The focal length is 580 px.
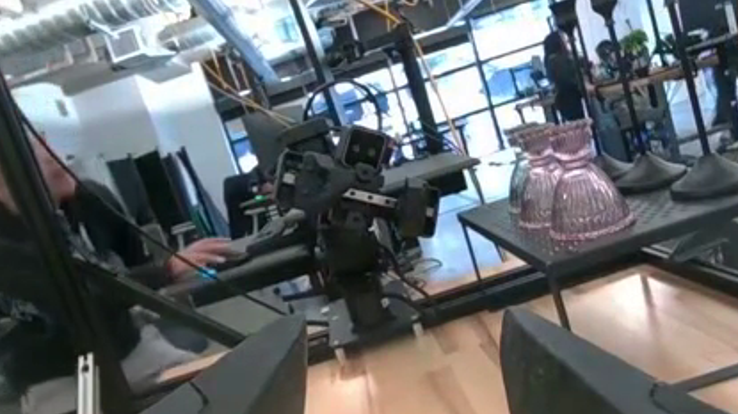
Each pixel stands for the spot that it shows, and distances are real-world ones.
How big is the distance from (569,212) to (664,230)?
7.8cm

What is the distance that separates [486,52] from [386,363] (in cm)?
462.4

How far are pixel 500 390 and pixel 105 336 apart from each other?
0.51 m

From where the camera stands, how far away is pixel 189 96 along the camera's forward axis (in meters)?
5.36

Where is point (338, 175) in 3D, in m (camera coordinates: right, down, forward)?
(-0.030, -0.030, 0.562)

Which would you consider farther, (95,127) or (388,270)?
(95,127)

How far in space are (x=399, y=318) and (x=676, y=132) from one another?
5039 millimetres

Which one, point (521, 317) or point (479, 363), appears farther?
point (479, 363)

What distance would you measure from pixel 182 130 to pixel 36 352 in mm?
4740

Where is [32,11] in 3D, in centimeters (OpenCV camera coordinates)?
(-236.6, -137.4, 403.4)

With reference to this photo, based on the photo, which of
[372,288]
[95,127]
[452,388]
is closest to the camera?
[452,388]

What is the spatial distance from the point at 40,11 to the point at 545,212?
177.67 inches

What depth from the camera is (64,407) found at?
2.628 feet

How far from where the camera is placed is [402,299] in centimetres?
79.2

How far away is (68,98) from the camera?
485.2 centimetres

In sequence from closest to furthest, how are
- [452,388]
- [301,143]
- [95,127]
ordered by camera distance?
[452,388] < [301,143] < [95,127]

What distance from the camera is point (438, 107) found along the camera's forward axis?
70.25 inches

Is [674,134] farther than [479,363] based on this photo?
Yes

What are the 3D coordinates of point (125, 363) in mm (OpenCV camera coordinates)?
(-341, 219, 786)

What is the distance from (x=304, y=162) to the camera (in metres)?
0.58

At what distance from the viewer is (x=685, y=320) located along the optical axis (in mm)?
572

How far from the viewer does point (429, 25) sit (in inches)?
204.45

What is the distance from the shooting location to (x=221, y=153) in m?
5.38
